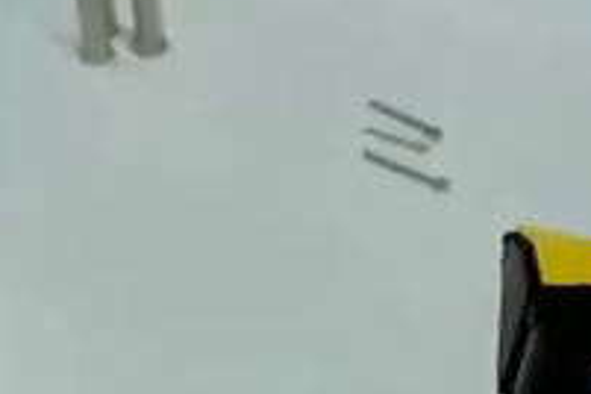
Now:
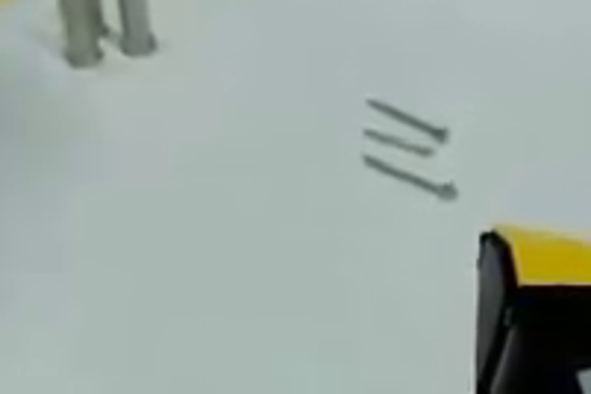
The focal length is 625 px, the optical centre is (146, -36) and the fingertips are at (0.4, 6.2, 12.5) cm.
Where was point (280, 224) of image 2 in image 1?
[287, 214]
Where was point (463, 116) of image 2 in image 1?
[454, 118]
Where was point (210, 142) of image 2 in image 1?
[218, 137]
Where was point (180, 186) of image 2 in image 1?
[191, 177]
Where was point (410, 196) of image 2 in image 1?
[406, 189]
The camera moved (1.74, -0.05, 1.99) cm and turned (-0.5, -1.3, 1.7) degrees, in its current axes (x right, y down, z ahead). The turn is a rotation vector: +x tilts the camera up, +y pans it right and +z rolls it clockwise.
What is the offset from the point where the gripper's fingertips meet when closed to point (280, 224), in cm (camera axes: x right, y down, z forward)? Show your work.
Match in image 1: (287, 214)
Lens distortion: large, but it has little effect on this depth
Without the rotation = (287, 214) rotated by (0.5, 1.3, -1.7) degrees = (309, 205)
Disparity in x = 309 - 280 = 29 px
Pixels from centre = 309 - 146 = 163 px
Depth = (focal length · move right - pixels from centre · move ahead) / disparity = (625 · 1.74 - 163 · 1.99) / 29 = (1087.5 - 324.37) / 29 = 763.13 / 29 = 26.3 cm
Right of the camera ≈ 6.1 cm
Down from the camera ≈ 11.9 cm
From the fingertips = (right, down, depth) - fingertips = (6.1, 11.9, 26.3) - (0.4, 6.2, 12.5) = (5.7, 5.7, 13.8) cm
Between the fingers? no
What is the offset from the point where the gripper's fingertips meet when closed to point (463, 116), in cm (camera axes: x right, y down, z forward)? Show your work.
Match in image 1: (454, 118)
Lens distortion: too large to triangulate
Depth by eye ≈ 30.6 cm
Right of the camera ≈ 17.4 cm
Down from the camera ≈ 8.3 cm
From the fingertips = (right, down, depth) - fingertips = (17.4, 8.3, 30.6) - (0.4, 6.2, 12.5) = (17.0, 2.1, 18.1) cm
Between the fingers? no
